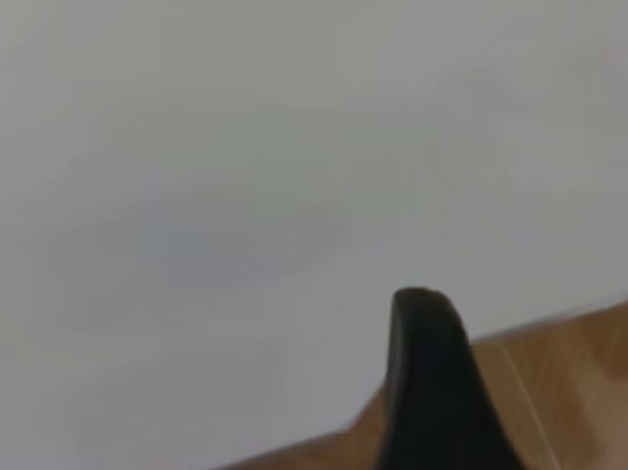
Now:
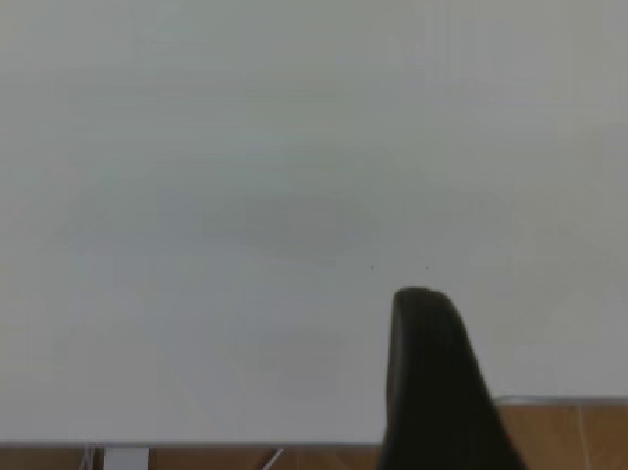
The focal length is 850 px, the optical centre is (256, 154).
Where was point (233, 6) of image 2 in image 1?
[58, 36]
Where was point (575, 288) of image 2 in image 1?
[455, 226]
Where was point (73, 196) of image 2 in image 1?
out of view
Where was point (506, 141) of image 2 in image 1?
[357, 103]
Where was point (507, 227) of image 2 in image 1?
[379, 185]
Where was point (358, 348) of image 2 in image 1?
[268, 342]
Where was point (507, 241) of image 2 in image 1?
[382, 198]
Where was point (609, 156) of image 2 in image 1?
[453, 93]
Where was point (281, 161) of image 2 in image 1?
[148, 180]
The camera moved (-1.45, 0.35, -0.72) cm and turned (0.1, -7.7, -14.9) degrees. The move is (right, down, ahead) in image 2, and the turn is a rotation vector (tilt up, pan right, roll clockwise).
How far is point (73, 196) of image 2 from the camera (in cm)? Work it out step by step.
Match in image 1: out of view, so can't triangulate
Estimated depth ≈ 52.4 cm
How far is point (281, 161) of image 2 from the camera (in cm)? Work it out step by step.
Match in image 1: (148, 180)
Lens distortion: small
Corrected for the turn = (148, 180) rotated by (-0.1, 7.7, 14.9) degrees = (258, 168)
Parallax in x = 258 - 281 = -23 px
Pixels from centre = 258 - 256 = 2 px
Depth = (focal length × move right - pixels from centre × move ahead) / parallax = (850 × (-1.45) - 2 × (-0.72)) / (-23) = (-1232.5 - (-1.44)) / (-23) = -1231.06 / (-23) = 53.5 cm
